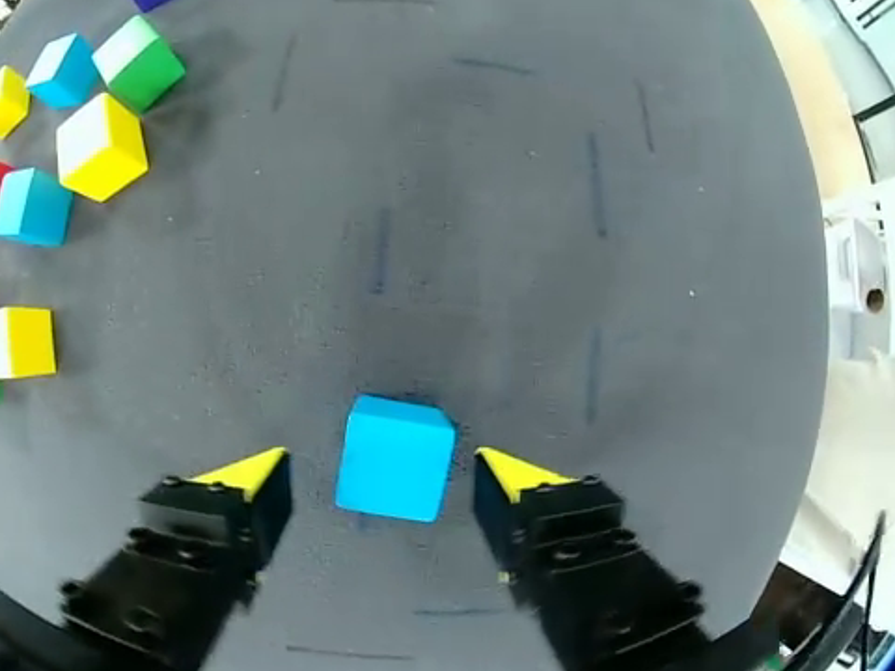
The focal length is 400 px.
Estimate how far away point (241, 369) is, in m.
0.132
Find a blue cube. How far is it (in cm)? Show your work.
Pixel: (398, 446)
Opposite edges: (344, 450), (449, 468)
Size in the image = sqrt((449 - 344)**2 + (468 - 450)**2) = 107 px
True size ~ 2.8 cm
Distance from the camera = focal length * true size / size in the image = 400 * 2.8 / 107 = 10.5 cm
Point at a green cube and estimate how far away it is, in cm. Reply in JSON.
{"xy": [137, 64], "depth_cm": 11.1}
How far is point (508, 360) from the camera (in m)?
0.133
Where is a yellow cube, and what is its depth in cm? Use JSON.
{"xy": [99, 138], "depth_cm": 10.5}
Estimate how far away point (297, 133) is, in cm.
13.6
